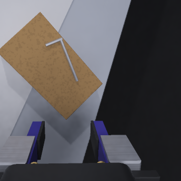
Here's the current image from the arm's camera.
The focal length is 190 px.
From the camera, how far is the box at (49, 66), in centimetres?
25.7cm, roughly.
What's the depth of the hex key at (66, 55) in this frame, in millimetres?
It's roughly 258mm from the lens.
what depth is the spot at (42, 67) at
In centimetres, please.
Somewhere near 25.4cm.
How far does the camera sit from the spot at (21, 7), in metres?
The spot at (21, 7) sits about 0.259m away.
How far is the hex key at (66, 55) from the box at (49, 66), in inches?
Estimated: 1.1in.
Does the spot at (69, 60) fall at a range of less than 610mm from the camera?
Yes
